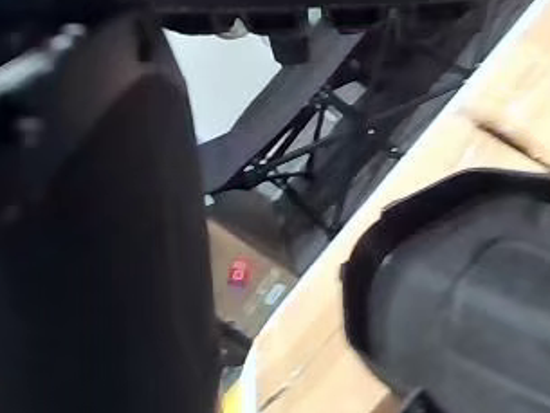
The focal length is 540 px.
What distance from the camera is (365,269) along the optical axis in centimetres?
35.3

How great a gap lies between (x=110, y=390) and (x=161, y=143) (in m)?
0.027

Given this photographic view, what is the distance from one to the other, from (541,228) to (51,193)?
11.09 inches

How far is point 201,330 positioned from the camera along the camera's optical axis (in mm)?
74

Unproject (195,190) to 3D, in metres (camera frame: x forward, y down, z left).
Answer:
(0.072, -0.002, 0.010)

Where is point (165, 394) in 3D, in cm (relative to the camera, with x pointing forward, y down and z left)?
(6.8, 2.2, 1.3)

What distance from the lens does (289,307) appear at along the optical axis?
1.513 feet

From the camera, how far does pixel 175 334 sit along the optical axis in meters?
0.068

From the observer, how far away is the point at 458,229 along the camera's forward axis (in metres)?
0.321

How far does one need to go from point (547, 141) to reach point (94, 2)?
34.0cm

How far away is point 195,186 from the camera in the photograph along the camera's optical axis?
0.072 metres

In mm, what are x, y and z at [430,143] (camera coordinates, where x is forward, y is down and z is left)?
(451, -52, -129)

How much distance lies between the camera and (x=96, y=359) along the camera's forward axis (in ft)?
0.189

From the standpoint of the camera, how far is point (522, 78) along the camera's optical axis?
0.400 metres

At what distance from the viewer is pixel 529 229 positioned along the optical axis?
11.37 inches

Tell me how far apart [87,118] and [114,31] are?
10 millimetres

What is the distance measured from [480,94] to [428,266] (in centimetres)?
18.3
